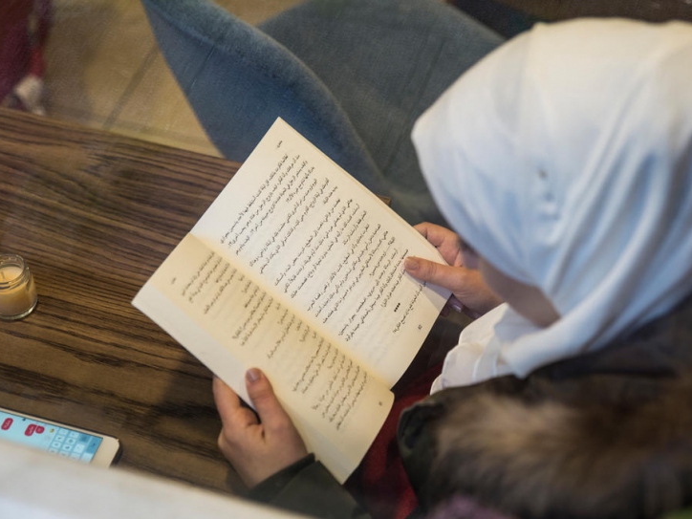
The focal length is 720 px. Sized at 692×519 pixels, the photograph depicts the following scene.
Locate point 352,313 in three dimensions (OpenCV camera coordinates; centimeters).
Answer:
(1, 6, 88)

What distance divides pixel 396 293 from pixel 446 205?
0.83 feet

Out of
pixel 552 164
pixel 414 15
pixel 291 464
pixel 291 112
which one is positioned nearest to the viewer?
pixel 552 164

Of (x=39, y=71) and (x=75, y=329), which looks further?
(x=39, y=71)

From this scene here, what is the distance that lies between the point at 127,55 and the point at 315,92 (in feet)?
1.95

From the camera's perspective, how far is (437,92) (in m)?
1.34

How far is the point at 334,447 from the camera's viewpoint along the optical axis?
80cm

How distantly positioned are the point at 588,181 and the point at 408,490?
465 millimetres

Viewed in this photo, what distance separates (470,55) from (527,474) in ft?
3.14

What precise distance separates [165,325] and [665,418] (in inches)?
18.9

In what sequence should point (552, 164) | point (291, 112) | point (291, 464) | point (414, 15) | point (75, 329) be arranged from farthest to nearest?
1. point (414, 15)
2. point (291, 112)
3. point (75, 329)
4. point (291, 464)
5. point (552, 164)

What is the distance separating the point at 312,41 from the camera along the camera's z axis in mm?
1403

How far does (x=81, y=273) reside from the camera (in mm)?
948

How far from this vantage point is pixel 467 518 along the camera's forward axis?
1.90ft

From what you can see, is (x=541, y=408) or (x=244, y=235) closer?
(x=541, y=408)

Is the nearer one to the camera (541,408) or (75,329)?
(541,408)

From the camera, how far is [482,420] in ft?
1.99

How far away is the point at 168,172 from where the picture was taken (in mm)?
1028

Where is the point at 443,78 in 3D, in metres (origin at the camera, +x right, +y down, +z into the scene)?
(0.18, -0.34, 1.34)

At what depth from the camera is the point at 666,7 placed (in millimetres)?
1294

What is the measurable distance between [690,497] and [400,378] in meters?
0.46

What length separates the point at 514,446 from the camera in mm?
566

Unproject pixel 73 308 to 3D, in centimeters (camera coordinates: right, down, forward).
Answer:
(-34, 6, 92)
